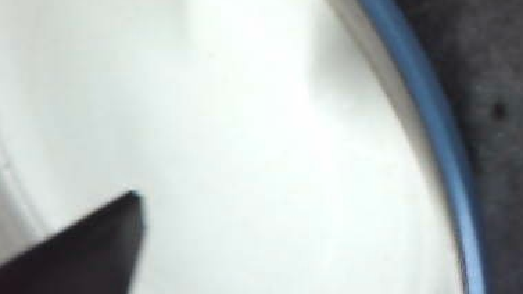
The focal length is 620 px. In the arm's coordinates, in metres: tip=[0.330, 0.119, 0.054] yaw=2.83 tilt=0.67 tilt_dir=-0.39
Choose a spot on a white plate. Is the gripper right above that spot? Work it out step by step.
White plate: at (117, 20)
Where the gripper would land: (405, 169)
Error right in the picture ≈ -0.095 m
Error up in the picture ≈ 0.020 m
Picture right, in the arm's axes = (cos(yaw), sin(yaw)) = (cos(2.83), sin(2.83)) = (-0.952, 0.307)
Picture up, in the arm's axes = (-sin(yaw), cos(yaw)) = (-0.307, -0.952)
Move = error right × picture right + error up × picture up = -0.095 × (-0.952, 0.307) + 0.020 × (-0.307, -0.952) = (0.084, -0.048) m
New position = tip + move = (0.330, 0.119) + (0.084, -0.048) = (0.414, 0.071) m
Length of the move = √(0.084² + (-0.048)²) = 0.097 m
Lined up (within 0.02 m)? 0.097 ≥ 0.02, so no
